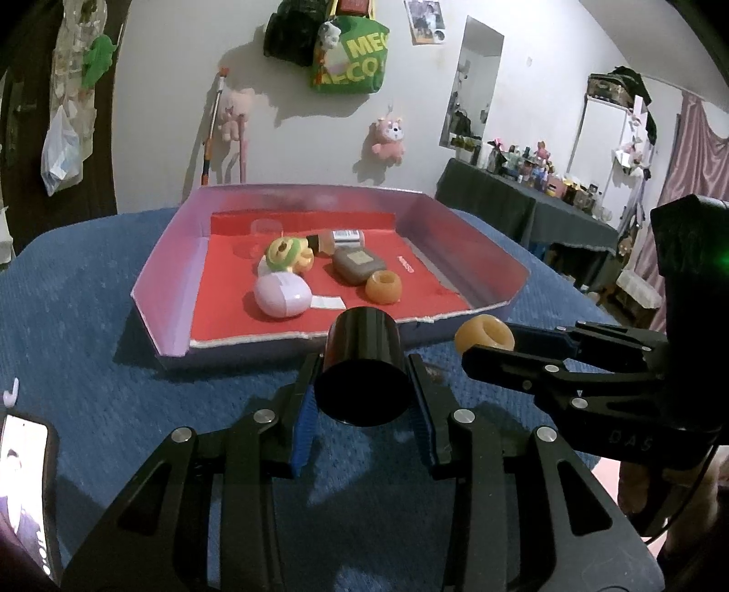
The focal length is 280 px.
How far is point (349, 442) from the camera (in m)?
0.152
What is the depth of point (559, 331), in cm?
14.3
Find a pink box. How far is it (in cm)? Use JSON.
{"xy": [461, 257], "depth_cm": 32.7}
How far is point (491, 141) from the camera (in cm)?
140.7
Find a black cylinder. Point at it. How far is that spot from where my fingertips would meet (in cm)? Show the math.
Where the fingertips would meet: pixel (361, 363), depth ~ 13.1 cm
Black cylinder: pixel (363, 387), depth ~ 11.1 cm
Forward = object depth - fingertip depth = 11.1 - 13.1 = -2.0 cm
Right of the fingertips ~ 0.1 cm
Down from the fingertips ~ 0.5 cm
Total distance = sqrt(forward**2 + right**2 + down**2) = sqrt((-2.0)**2 + 0.1**2 + 0.5**2) = 2.1 cm
